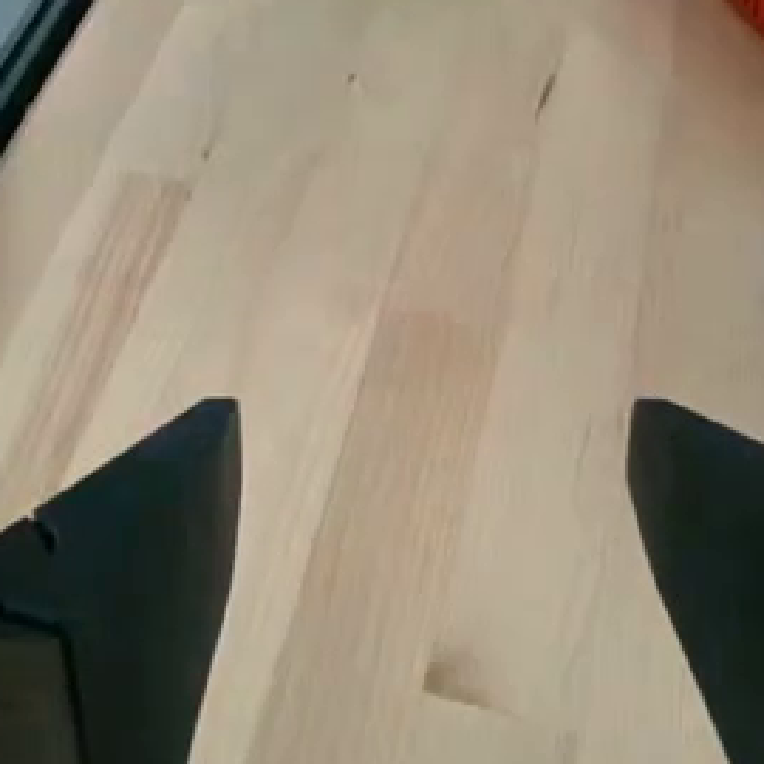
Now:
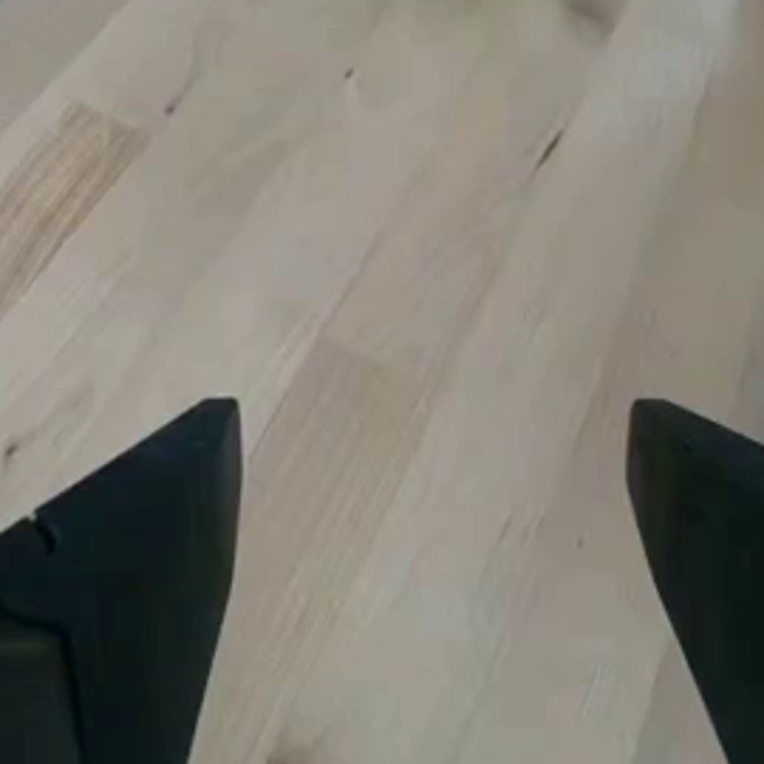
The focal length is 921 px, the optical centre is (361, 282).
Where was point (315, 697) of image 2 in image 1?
[456, 611]
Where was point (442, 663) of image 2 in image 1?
[559, 557]
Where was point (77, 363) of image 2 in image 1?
[184, 387]
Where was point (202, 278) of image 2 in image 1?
[269, 288]
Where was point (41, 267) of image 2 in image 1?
[133, 316]
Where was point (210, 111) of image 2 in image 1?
[239, 145]
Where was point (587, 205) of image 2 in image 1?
[592, 129]
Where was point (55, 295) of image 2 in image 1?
[151, 336]
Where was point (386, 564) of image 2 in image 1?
[489, 486]
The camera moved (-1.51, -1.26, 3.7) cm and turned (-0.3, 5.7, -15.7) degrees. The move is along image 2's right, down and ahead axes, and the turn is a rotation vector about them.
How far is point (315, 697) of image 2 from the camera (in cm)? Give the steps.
Match in image 1: (456, 611)
Lens distortion: small
With the camera's turn undone = (456, 611) rotated by (0.3, -5.7, 15.7) degrees = (274, 606)
Parallax in y = 606 - 697 = -91 px
Pixels from centre = 606 - 282 = 324 px
Depth = (focal length × move down - pixels from centre × move ahead) / parallax = (921 × (-1.26) - 324 × 3.7) / (-91) = (-1160.46 - 1198.8) / (-91) = -2359.26 / (-91) = 25.9 cm
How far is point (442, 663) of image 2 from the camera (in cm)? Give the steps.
Match in image 1: (559, 557)
Lens distortion: small
With the camera's turn undone = (559, 557) rotated by (0.3, -5.7, 15.7) degrees = (386, 579)
Parallax in y = 579 - 663 = -84 px
Pixels from centre = 579 - 282 = 297 px
Depth = (focal length × move down - pixels from centre × move ahead) / parallax = (921 × (-1.26) - 297 × 3.7) / (-84) = (-1160.46 - 1098.9) / (-84) = -2259.36 / (-84) = 26.9 cm
